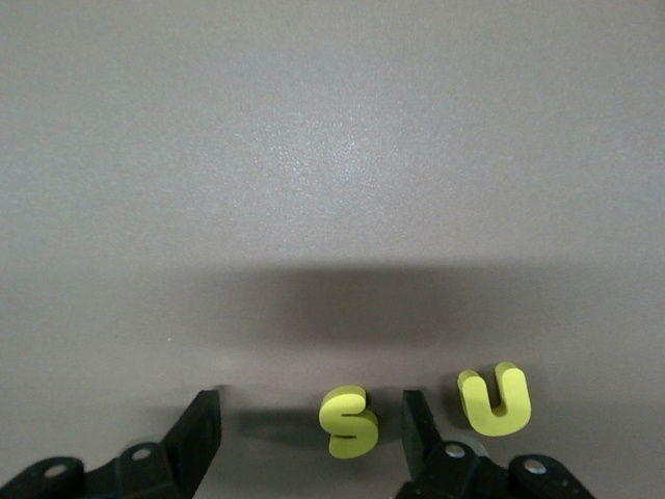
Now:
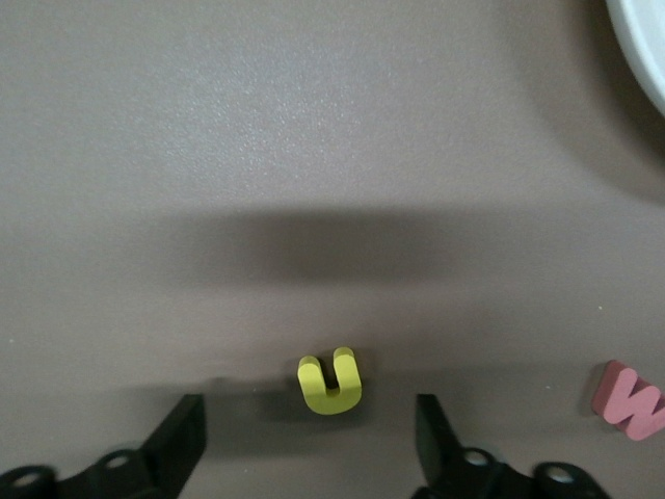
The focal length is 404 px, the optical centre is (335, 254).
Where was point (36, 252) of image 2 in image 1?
[201, 249]
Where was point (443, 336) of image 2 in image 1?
[616, 355]
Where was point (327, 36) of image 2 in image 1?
[502, 44]
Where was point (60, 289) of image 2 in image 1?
[220, 288]
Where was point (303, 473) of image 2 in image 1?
out of view
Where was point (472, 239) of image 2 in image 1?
[650, 249]
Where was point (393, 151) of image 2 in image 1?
[565, 155]
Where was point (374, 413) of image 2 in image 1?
[536, 439]
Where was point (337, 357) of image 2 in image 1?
[503, 371]
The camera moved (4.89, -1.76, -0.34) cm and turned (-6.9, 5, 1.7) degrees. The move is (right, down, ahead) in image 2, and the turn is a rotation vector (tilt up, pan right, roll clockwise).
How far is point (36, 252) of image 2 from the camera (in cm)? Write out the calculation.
Match in image 1: (201, 249)
Lens distortion: small
Without the rotation = (201, 249) rotated by (6.9, -5, -1.7) degrees = (158, 204)
Parallax in x = 158 - 36 = 122 px
Pixels from centre = 158 - 335 = -177 px
Depth = (focal length · move right - pixels from centre · move ahead) / parallax = (404 · 4.89 - (-177) · (-0.34)) / 122 = (1975.56 - 60.18) / 122 = 1915.38 / 122 = 15.7 cm
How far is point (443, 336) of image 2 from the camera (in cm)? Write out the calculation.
Match in image 1: (616, 355)
Lens distortion: small
Without the rotation = (616, 355) rotated by (6.9, -5, -1.7) degrees = (563, 293)
Parallax in x = 563 - 443 = 120 px
Pixels from centre = 563 - 335 = 228 px
Depth = (focal length · move right - pixels from centre · move ahead) / parallax = (404 · 4.89 - 228 · (-0.34)) / 120 = (1975.56 - (-77.52)) / 120 = 2053.08 / 120 = 17.1 cm
